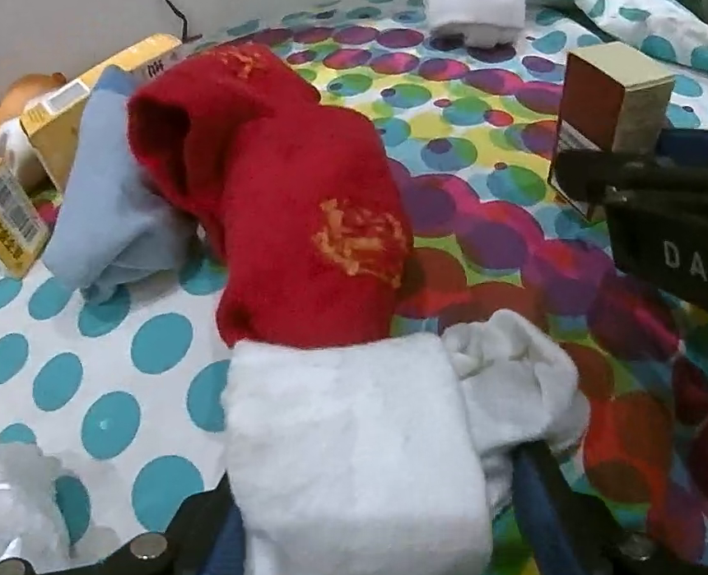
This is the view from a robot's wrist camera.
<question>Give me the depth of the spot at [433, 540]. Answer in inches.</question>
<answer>About 3.3 inches.</answer>
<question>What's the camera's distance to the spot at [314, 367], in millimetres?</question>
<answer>About 100 millimetres.</answer>
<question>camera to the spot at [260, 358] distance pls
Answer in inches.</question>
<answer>About 4.0 inches.</answer>
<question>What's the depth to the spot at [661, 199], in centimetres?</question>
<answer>About 9.4 centimetres.</answer>
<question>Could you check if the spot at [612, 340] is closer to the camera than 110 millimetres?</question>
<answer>Nope.</answer>
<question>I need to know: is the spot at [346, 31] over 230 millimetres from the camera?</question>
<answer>Yep.</answer>
